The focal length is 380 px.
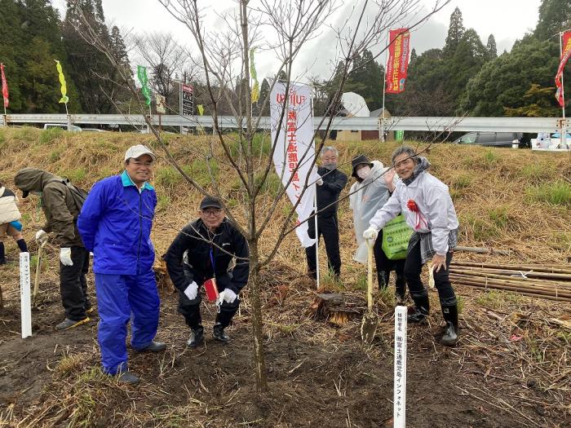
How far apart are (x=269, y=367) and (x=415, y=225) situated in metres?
1.66

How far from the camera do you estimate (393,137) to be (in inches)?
453

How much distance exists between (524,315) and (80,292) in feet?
14.0

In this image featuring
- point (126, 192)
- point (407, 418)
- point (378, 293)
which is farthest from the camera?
point (378, 293)

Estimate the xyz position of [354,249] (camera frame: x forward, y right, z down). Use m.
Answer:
(6.56, 1.17, 0.60)

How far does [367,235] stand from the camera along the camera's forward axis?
353cm

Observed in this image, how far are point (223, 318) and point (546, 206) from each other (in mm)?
6352

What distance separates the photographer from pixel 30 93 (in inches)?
887

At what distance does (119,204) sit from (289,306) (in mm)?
2128

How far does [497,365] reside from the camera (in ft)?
9.81

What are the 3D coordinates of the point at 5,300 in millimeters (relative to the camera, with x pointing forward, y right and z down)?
(4582, -3336, 1030)

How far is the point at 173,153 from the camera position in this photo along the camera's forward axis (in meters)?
9.39

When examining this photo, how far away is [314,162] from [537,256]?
16.5 feet

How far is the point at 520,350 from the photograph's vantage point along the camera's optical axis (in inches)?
124

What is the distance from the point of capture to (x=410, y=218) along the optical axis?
10.8 ft

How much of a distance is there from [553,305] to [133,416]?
398 cm

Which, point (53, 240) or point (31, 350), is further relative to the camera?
point (53, 240)

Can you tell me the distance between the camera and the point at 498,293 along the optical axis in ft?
14.1

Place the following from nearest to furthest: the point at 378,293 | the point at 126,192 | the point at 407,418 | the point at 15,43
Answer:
the point at 407,418 < the point at 126,192 < the point at 378,293 < the point at 15,43

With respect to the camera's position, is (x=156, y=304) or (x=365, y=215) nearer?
(x=156, y=304)

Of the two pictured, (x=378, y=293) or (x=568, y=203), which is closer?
(x=378, y=293)

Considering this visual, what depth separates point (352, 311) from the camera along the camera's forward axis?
373 centimetres

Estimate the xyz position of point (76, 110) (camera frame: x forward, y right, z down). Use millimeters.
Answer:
(23438, -12744, -6310)
